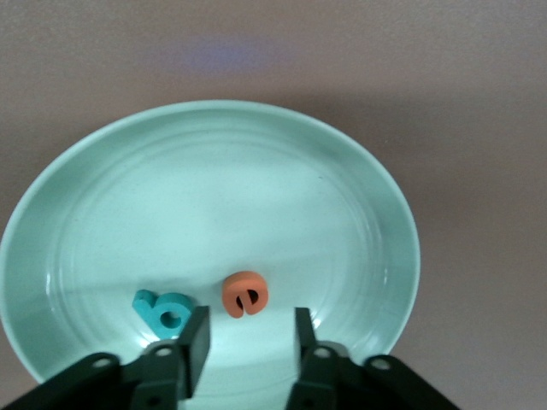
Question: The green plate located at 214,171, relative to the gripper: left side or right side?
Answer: left

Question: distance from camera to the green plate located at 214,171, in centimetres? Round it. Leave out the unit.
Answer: 16

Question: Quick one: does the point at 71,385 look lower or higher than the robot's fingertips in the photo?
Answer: lower

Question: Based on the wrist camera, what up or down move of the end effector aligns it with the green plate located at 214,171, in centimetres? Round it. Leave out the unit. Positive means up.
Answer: +8

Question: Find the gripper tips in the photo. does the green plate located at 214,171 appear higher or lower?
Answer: higher

